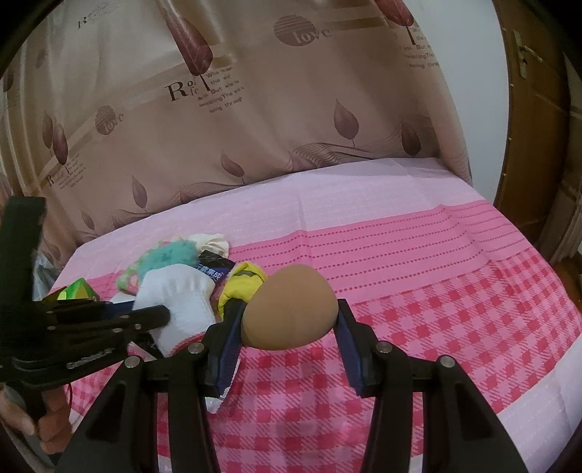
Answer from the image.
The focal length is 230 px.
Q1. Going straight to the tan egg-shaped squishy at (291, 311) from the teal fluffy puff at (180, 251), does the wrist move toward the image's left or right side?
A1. Right

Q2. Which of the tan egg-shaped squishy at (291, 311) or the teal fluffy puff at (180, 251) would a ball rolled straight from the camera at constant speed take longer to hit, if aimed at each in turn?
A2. The teal fluffy puff

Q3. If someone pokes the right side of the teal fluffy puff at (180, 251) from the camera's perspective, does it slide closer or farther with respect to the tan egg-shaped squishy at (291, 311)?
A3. Farther

